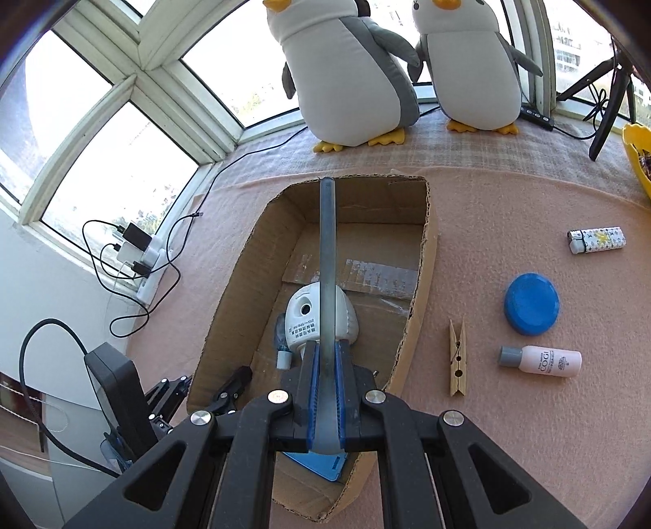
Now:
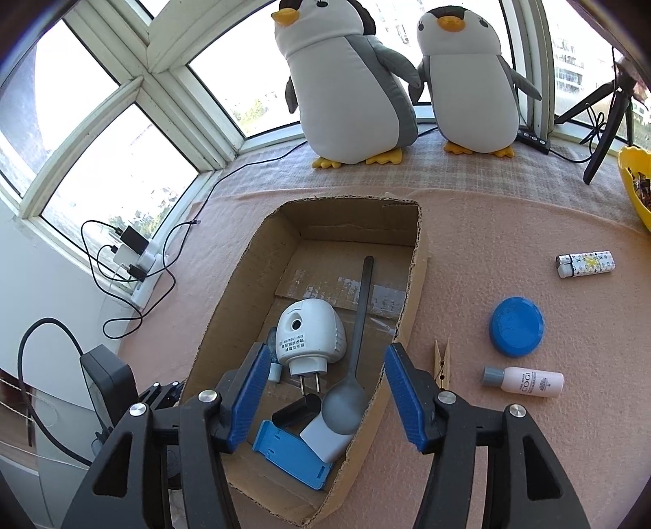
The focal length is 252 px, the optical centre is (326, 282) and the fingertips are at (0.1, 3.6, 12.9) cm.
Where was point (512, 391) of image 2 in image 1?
[530, 371]
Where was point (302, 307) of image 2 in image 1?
[311, 291]
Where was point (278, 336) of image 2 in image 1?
[287, 322]
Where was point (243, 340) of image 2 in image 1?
[251, 328]
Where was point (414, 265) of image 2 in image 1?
[426, 241]
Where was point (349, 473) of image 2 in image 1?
[365, 464]
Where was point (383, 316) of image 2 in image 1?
[395, 297]
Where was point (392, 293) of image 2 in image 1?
[403, 273]
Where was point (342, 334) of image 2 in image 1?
[354, 317]
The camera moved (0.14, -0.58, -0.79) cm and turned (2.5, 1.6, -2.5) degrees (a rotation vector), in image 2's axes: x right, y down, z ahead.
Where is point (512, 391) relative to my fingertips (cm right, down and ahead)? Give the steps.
Match in image 1: (530, 371)
Lens distortion: too large to triangulate
Depth ≈ 13.6 cm
Right of the camera ≈ 13.8 cm
Down from the camera ≈ 8.0 cm
Offset = (right, down, depth) − fingertips = (13.8, 8.0, 13.6) − (0.1, 3.6, 12.9) = (13.7, 4.4, 0.7) cm
If I closed now, would that point be between the fingertips? no
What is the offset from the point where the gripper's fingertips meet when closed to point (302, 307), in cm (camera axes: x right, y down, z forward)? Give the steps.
Match in image 1: (311, 291)
Lens distortion: small
With the camera's turn undone = (311, 291) rotated by (-2.5, -1.6, 2.5) degrees = (303, 301)
Shift in y = 301 − 307 = -6 px, too small to triangulate
Depth ≈ 20.5 cm
Right of the camera = (x − centre x) × depth ÷ focal length = (302 − 326) × 20.5 ÷ 252 = -2.0 cm
Down from the camera = (y − centre y) × depth ÷ focal length = (307 − 282) × 20.5 ÷ 252 = 2.0 cm
Offset = (right, down, depth) − fingertips = (-2.0, 2.0, 20.5) − (0.1, 3.6, 12.9) = (-2.1, -1.6, 7.6) cm
If I closed now, would that point be between the fingertips? no
